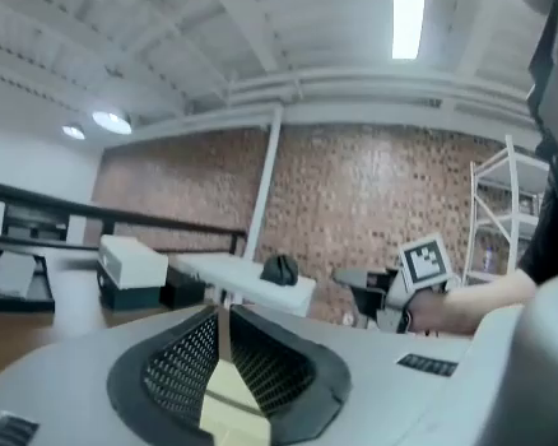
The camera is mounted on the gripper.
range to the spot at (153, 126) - 298.9 cm
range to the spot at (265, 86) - 202.4 cm
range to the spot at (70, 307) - 29.3 cm
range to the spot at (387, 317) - 27.6 cm
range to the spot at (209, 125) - 261.9 cm
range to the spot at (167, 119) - 327.0 cm
